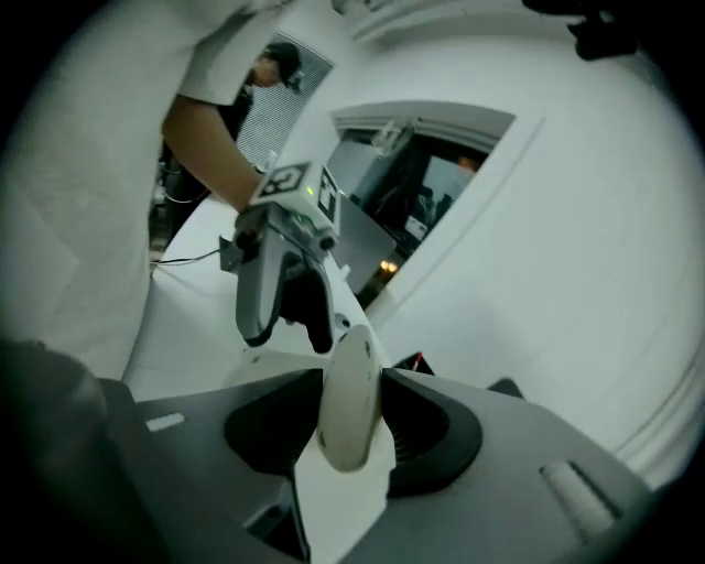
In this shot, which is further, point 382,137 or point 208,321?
point 382,137

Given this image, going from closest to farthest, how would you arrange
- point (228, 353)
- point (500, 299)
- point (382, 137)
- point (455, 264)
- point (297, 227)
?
point (297, 227) → point (228, 353) → point (500, 299) → point (455, 264) → point (382, 137)

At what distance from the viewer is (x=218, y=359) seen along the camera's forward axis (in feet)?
0.721

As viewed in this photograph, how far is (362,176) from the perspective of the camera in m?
1.504

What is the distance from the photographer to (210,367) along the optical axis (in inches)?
7.95

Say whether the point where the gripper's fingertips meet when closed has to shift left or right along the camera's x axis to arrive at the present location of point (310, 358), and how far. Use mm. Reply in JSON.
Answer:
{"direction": "left", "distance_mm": 81}

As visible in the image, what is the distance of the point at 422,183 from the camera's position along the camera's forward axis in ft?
3.664

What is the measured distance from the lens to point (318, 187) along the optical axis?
164 millimetres

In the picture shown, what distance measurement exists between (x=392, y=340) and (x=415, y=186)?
3.799 ft

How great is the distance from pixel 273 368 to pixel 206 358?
0.387ft

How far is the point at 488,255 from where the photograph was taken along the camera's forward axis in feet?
1.512

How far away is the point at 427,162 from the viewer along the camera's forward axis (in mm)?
1073

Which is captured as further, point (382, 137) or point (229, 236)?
point (382, 137)

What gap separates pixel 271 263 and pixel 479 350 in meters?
0.637

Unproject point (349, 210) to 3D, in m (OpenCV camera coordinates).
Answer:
(-0.014, -0.313, 0.703)

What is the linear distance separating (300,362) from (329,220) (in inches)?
10.73

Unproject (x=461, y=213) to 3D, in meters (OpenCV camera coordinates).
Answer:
(0.388, -0.246, 0.512)

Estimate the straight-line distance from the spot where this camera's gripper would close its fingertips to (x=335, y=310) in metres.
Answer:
0.402

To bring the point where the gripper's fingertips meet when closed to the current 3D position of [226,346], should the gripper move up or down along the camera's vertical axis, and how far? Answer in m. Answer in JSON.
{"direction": "down", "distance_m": 0.064}

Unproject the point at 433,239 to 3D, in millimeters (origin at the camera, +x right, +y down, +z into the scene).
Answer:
(304, -159, 582)

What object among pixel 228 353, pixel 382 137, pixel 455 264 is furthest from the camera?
pixel 382 137

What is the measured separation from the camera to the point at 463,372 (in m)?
0.476

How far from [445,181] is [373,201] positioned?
0.558m

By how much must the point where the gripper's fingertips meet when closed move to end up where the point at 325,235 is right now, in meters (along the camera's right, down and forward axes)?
(-0.025, -0.106, 0.079)

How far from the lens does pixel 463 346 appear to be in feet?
1.616

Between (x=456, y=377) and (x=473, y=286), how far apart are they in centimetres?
32.5

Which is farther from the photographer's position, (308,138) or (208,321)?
(308,138)
